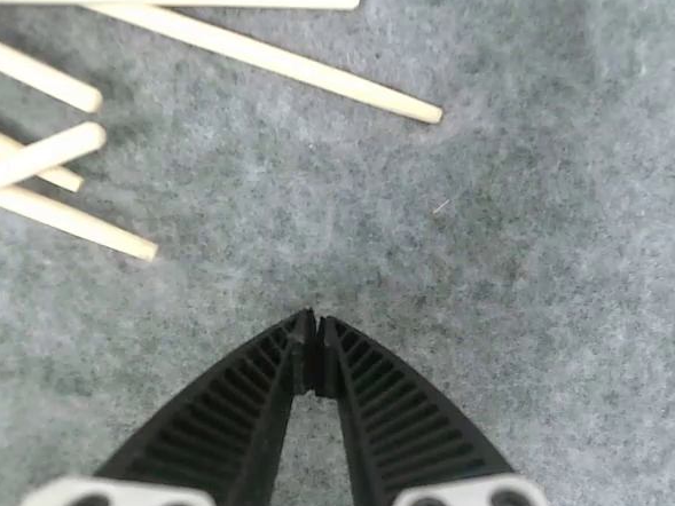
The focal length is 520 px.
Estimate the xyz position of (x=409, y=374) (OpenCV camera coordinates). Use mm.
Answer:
(14, 24, 103)

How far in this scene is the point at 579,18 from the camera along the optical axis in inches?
5.42

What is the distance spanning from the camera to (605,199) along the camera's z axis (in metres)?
0.145

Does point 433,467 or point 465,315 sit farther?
point 465,315

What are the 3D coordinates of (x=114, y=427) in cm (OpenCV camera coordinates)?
(-5.4, 4.2, 12.9)

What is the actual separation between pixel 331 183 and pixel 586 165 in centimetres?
7.1

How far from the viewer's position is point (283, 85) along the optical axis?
12.7cm

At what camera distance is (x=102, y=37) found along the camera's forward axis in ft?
0.390

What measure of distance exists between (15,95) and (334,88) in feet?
0.237

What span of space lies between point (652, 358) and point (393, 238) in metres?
0.088

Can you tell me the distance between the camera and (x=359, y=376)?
10.8cm

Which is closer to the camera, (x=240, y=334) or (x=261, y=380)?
(x=261, y=380)

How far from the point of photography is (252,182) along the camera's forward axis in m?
0.128

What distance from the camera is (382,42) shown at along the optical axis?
13.0 centimetres

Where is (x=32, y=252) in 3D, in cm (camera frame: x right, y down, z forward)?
(-7.0, 0.0, 12.1)

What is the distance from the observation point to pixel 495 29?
0.440ft

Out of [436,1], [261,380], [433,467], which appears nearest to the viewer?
[433,467]

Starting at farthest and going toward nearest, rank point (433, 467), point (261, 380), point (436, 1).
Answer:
point (436, 1) > point (261, 380) > point (433, 467)

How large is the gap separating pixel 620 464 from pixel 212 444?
5.12 inches

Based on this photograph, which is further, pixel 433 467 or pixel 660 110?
pixel 660 110

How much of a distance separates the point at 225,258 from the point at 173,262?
0.040 feet

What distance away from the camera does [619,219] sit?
0.147 metres

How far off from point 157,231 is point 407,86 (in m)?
0.072
